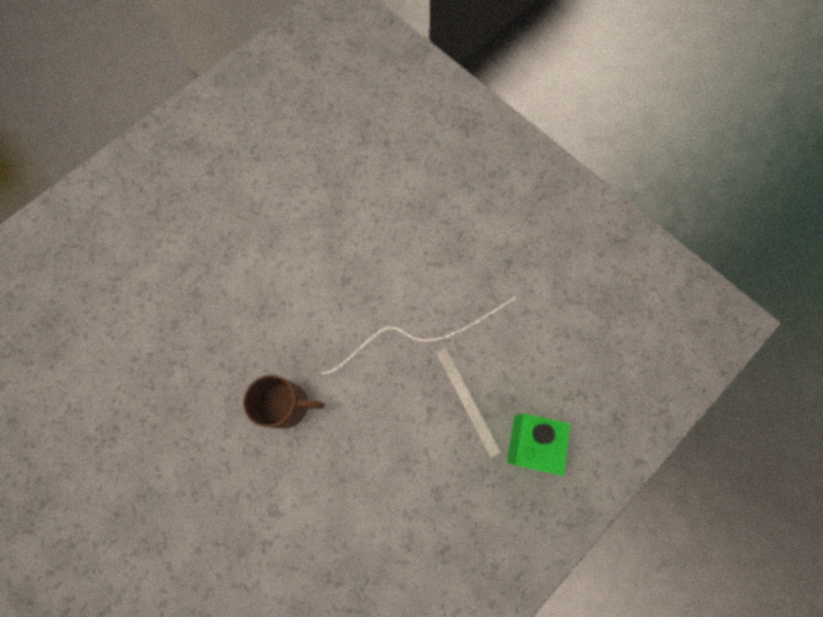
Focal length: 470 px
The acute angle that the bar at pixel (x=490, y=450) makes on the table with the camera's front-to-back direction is 22°.
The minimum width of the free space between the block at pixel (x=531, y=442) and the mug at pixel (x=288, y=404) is 29 centimeters.
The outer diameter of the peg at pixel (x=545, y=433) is 3 centimeters.
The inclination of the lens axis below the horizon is 74°.
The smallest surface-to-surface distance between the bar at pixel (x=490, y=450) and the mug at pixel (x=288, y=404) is 20 centimeters.
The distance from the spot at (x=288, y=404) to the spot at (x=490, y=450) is 33 centimeters.
